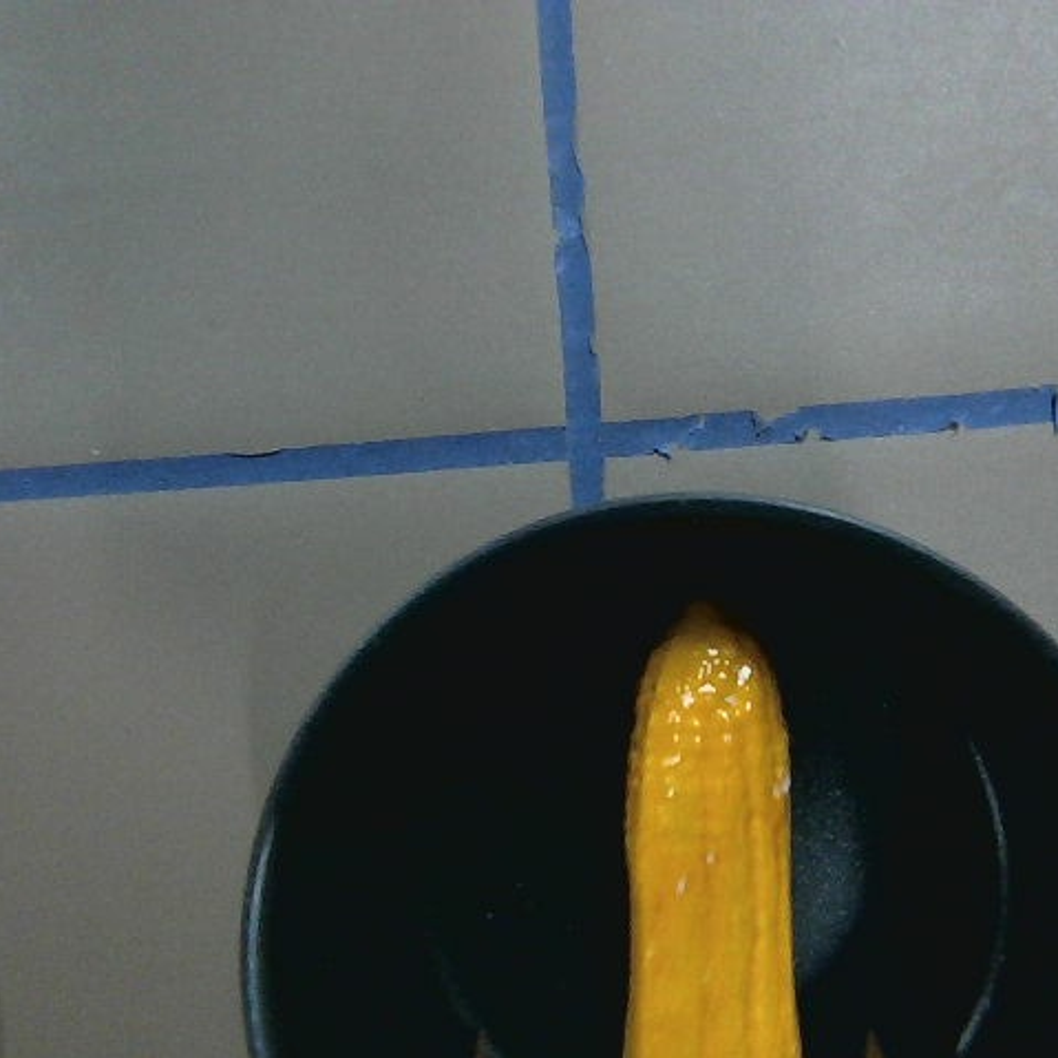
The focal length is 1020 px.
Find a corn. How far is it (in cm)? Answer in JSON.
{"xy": [710, 862], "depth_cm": 22.0}
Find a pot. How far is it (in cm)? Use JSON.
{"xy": [429, 886], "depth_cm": 27.0}
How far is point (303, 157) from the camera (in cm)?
30.6
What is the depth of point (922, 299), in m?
0.279
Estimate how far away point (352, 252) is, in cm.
30.1
